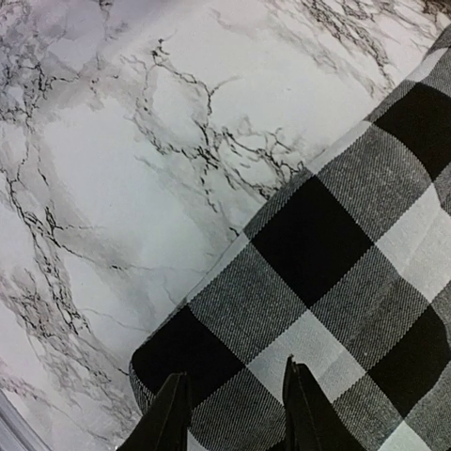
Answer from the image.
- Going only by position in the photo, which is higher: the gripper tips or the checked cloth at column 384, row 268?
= the checked cloth at column 384, row 268
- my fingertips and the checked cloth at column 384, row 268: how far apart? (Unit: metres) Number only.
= 0.080
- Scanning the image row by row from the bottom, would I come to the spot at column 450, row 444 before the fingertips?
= yes
